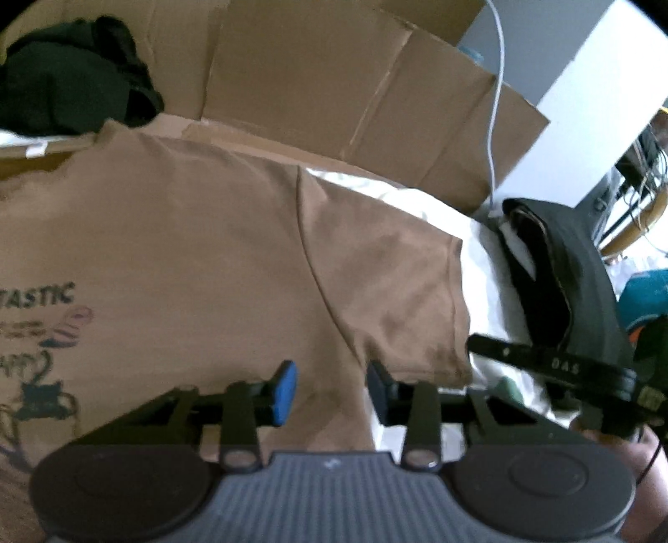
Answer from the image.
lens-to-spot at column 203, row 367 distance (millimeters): 167
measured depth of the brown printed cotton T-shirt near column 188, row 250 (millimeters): 204
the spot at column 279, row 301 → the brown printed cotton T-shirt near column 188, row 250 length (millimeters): 76
